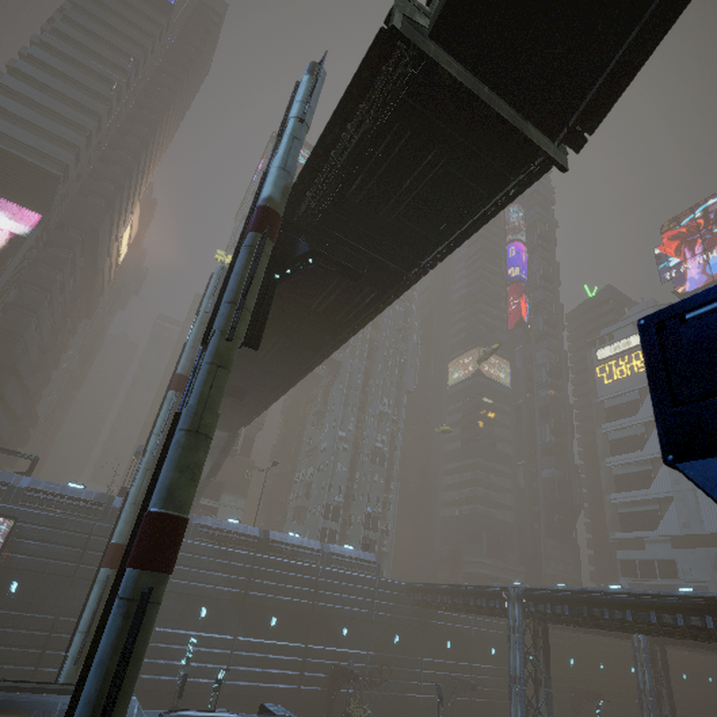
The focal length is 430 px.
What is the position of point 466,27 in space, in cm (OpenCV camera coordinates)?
(240, -728, 1009)

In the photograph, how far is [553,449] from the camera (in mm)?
75067

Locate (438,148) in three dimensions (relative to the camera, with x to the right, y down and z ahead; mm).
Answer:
(2140, -5571, 11989)

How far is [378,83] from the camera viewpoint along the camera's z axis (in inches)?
441

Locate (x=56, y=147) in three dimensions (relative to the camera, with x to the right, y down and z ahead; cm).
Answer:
(-3276, -2270, 4861)

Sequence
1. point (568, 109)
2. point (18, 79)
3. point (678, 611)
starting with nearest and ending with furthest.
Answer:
point (568, 109)
point (678, 611)
point (18, 79)

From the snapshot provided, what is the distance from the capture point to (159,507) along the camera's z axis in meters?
8.70

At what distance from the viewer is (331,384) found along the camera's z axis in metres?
67.5

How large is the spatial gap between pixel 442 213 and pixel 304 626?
114ft

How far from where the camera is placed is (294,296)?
18314 mm

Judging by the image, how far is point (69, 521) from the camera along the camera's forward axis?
29530mm

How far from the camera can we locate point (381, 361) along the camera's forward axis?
227 feet

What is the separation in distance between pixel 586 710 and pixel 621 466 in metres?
35.9

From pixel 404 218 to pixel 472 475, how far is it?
66.3 metres

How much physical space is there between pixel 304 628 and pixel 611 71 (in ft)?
128

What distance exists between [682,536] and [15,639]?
72.7 meters

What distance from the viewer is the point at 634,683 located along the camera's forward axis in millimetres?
50789

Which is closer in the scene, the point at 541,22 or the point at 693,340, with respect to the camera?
the point at 693,340

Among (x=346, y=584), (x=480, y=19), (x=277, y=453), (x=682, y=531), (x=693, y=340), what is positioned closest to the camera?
(x=693, y=340)

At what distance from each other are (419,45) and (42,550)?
35.0 metres

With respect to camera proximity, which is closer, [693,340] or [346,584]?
[693,340]

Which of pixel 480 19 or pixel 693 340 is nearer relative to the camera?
pixel 693 340

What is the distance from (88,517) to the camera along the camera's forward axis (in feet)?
100
